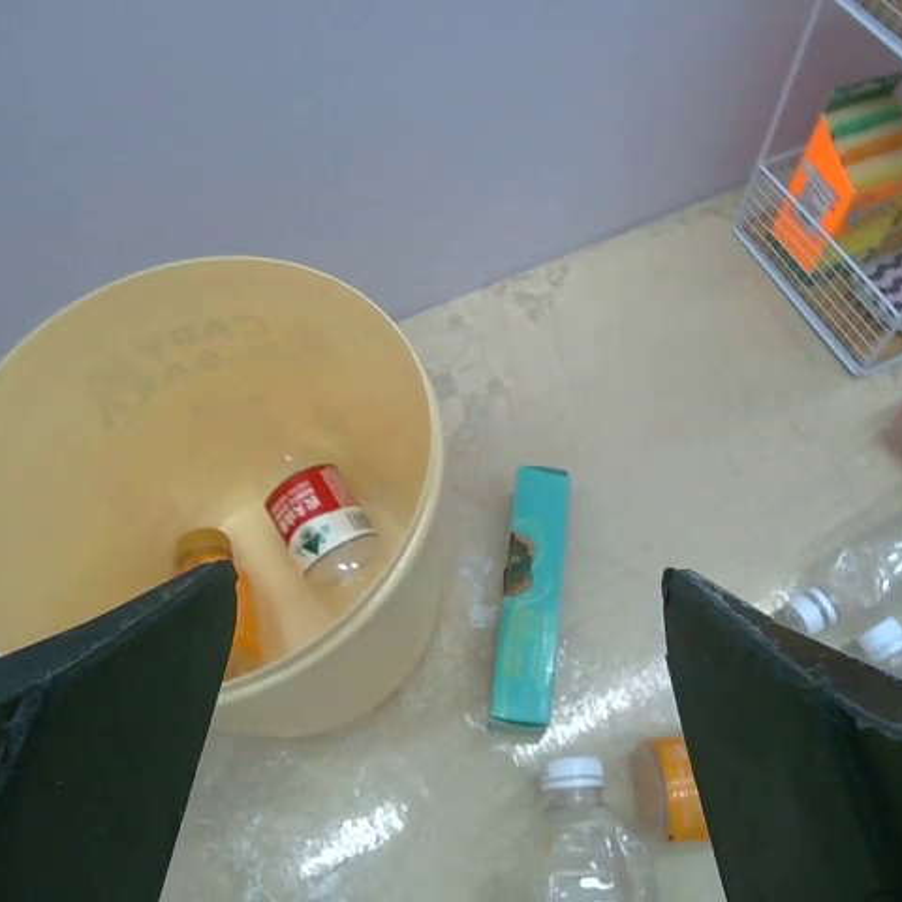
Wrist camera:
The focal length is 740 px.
Straight-line from the fingertips, is the yellow bin at (141, 421) at most 40 inches away?
a: No
b: Yes
-> b: Yes
the move from the orange-labelled bottle at (203, 545) to the yellow bin at (141, 421) in camera left/right, up/down, forward/back?
a: 0.5 inches left, then 3.4 inches up, then 2.7 inches back
b: 0.5 inches left, then 3.4 inches down, then 2.7 inches back
-> a: 0.5 inches left, then 3.4 inches up, then 2.7 inches back
